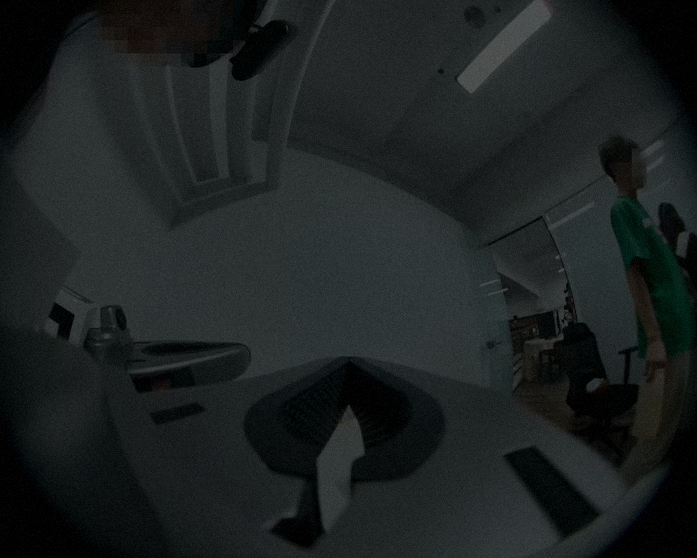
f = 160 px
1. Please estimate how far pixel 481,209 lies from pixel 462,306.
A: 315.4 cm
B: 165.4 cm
B
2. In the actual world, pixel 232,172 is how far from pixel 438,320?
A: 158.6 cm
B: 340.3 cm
A
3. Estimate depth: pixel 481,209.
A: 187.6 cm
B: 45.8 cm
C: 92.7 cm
A
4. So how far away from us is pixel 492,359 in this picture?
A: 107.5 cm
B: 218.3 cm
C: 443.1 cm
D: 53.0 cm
A
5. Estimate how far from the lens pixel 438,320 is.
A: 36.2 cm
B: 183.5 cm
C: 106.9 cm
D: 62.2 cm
C
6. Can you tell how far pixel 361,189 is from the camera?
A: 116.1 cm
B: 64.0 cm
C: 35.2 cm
A
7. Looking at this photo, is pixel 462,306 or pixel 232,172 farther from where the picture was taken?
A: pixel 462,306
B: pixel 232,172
A
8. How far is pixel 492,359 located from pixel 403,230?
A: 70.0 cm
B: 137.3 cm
B
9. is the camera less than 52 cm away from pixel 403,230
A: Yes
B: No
B
